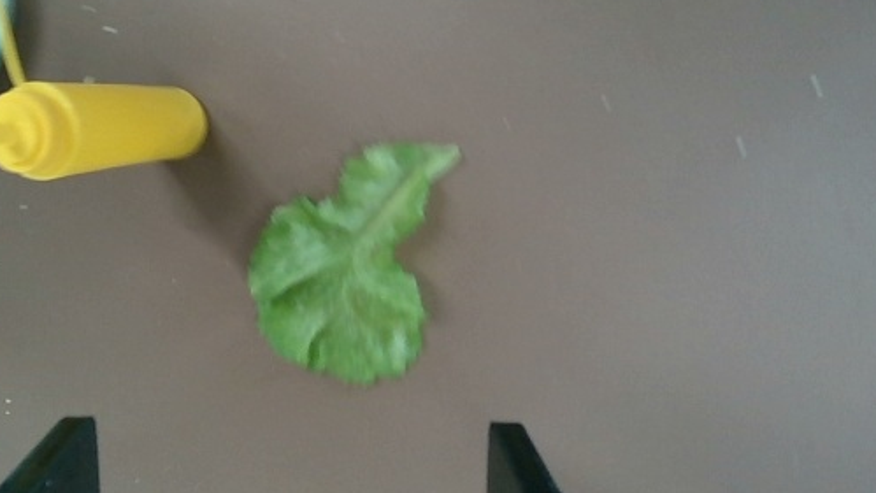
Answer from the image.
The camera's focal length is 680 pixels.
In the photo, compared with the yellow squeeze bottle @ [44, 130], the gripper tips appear lower.
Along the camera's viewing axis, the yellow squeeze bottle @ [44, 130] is 31.1 cm out.
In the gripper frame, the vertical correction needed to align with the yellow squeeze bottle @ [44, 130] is 7.0 cm up.
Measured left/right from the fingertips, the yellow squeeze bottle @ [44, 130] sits 12.5 cm to the left.
